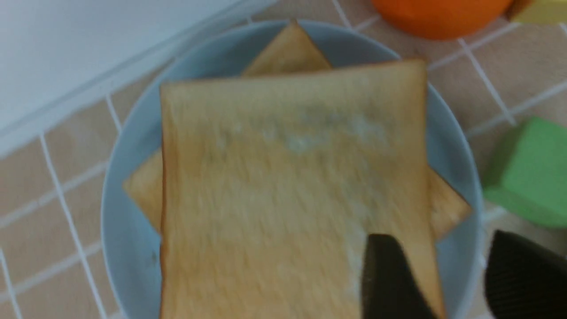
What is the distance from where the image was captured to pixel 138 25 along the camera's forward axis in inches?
8.97

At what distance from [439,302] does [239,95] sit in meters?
0.117

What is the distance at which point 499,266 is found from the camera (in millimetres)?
105

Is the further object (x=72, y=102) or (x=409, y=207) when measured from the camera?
(x=72, y=102)

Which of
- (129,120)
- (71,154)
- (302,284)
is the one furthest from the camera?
(71,154)

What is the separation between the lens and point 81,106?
256 mm

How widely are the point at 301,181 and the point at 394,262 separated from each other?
0.243 feet

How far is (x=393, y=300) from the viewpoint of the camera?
0.085 meters

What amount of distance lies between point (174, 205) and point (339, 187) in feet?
0.233

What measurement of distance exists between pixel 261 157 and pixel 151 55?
125 millimetres

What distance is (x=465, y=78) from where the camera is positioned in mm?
222

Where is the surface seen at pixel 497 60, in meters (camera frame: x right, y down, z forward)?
(0.116, -0.057, 0.221)

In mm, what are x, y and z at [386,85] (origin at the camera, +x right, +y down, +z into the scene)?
(42, -33, 167)

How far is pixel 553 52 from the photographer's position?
0.713ft

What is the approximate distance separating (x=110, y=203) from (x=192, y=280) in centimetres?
8.1

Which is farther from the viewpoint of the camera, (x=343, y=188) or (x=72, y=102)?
(x=72, y=102)

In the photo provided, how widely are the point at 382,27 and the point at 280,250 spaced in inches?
5.81

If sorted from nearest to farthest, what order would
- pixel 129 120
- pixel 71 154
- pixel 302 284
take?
pixel 302 284
pixel 129 120
pixel 71 154

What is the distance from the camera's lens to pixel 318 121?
6.69 inches

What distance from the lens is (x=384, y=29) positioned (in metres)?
0.234

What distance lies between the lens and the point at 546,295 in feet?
0.292

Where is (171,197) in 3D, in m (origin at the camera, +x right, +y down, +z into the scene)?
(-0.049, 0.014, 0.173)
